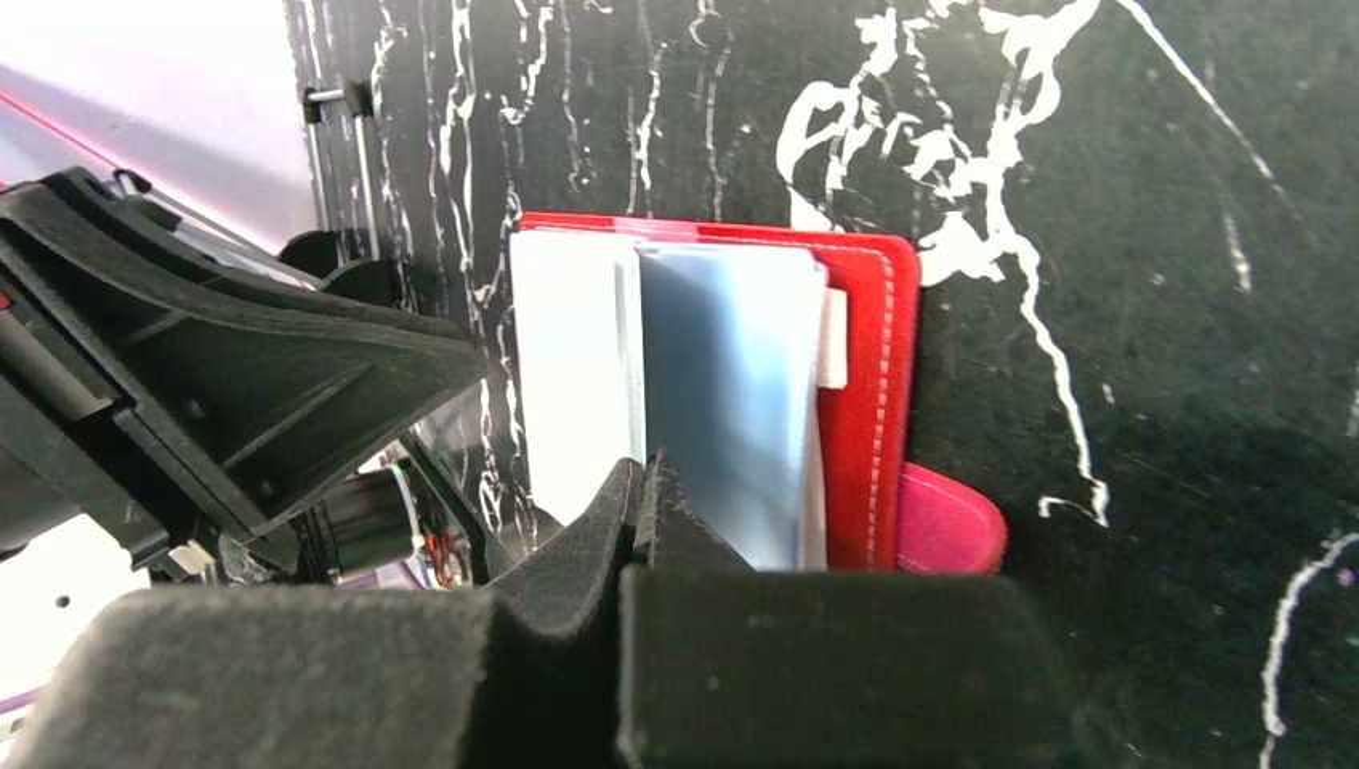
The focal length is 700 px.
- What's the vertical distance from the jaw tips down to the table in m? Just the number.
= 0.031
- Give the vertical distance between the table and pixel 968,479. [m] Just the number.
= 0.000
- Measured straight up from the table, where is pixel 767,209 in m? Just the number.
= 0.000
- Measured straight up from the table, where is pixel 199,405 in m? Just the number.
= 0.107
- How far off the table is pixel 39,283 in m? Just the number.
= 0.130
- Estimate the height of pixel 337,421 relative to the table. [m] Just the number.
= 0.074
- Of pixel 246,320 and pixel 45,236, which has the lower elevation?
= pixel 246,320
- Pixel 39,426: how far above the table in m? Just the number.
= 0.137
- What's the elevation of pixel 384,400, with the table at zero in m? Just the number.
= 0.060
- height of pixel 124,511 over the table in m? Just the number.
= 0.127
